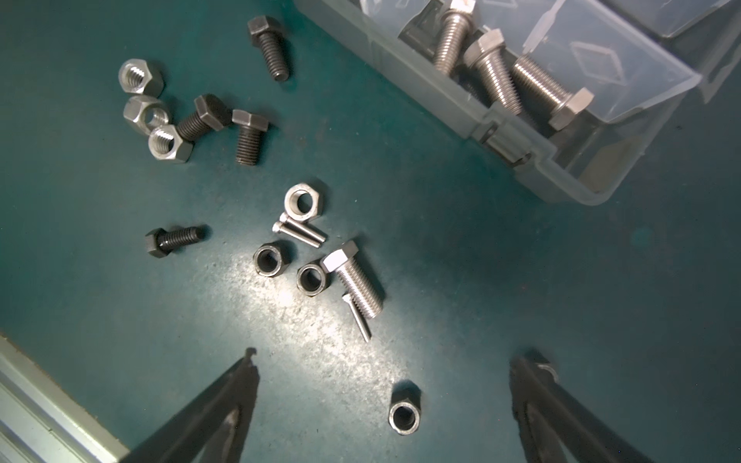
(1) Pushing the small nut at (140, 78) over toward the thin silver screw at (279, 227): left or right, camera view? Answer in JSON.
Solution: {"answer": "right"}
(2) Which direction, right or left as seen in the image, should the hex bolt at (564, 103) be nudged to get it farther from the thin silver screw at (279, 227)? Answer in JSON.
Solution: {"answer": "right"}
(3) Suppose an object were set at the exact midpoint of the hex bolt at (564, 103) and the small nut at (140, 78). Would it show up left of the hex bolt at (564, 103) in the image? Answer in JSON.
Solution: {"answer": "yes"}
